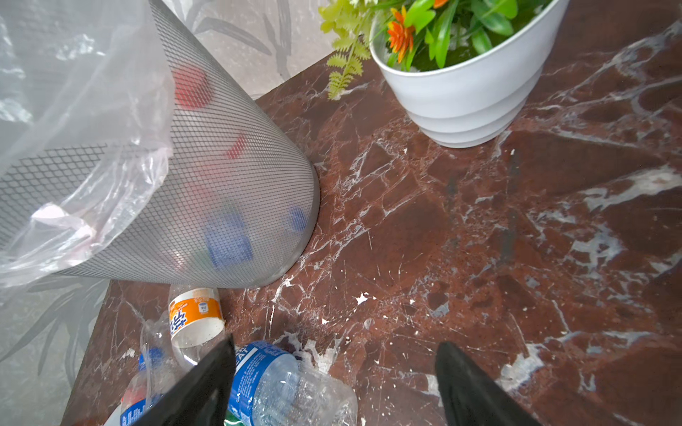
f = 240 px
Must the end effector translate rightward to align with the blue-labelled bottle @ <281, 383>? no
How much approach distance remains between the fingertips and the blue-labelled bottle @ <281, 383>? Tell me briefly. Around 6.5 cm to go.
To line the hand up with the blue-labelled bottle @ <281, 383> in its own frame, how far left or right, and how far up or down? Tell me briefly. You'd move 4.3 cm left and 13.2 cm down.
